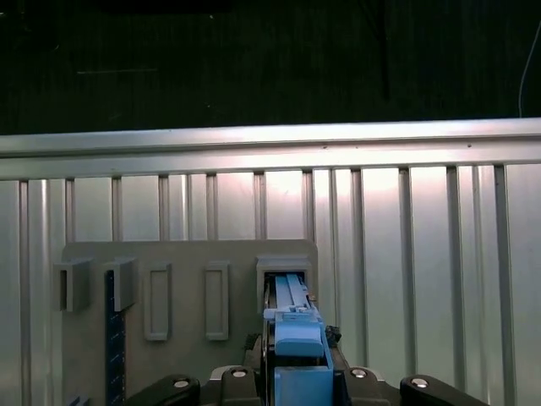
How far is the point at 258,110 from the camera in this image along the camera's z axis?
3.525 ft

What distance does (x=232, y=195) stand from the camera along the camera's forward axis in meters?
0.28

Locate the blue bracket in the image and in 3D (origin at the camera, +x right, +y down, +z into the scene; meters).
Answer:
(296, 350), at (0.010, 0.053, 0.123)

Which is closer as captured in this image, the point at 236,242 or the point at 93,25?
the point at 236,242

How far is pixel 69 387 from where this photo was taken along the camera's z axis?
0.26 metres

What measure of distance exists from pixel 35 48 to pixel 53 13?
12.8 cm

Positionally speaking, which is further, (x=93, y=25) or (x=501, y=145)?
(x=93, y=25)

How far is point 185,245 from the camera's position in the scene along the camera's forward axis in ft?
0.88

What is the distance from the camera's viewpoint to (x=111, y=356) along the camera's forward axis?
245 mm

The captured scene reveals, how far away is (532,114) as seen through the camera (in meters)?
1.10

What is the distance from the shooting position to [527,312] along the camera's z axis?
27.1 cm

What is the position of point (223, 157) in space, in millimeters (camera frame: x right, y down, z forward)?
(-38, -41, 276)

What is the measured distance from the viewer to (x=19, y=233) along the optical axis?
275 mm

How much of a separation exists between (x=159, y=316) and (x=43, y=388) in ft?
0.39

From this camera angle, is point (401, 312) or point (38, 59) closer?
point (401, 312)

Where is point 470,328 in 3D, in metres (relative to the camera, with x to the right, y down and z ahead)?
(0.165, 0.099, 0.271)

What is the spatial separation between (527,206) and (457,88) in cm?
100.0

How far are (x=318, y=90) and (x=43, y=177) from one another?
3.092ft
